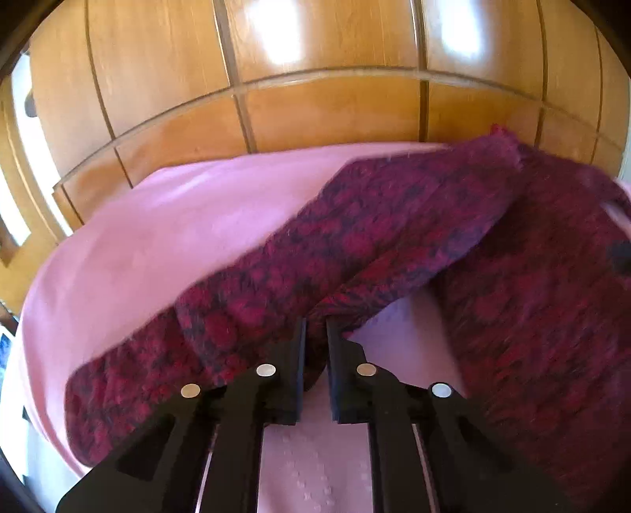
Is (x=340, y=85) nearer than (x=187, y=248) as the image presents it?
No

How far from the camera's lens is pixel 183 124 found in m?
0.426

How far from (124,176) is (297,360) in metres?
0.712

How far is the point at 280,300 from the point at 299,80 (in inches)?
16.62

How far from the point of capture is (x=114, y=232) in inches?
10.89

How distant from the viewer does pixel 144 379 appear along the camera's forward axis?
0.113m

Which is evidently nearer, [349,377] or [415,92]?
[349,377]

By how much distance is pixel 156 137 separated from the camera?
1.423 ft

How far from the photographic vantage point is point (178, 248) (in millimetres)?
217

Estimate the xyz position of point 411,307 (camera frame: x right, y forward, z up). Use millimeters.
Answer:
(63, 145, -31)

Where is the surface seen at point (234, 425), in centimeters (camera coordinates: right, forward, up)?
(-2.1, 4.9, -4.3)

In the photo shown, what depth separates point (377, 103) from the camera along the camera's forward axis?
38.2cm

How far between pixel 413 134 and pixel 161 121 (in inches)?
22.15

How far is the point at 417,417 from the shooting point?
0.058 m

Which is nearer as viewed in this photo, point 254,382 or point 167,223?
point 254,382

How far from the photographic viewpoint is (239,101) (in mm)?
396

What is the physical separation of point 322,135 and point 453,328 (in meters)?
0.438
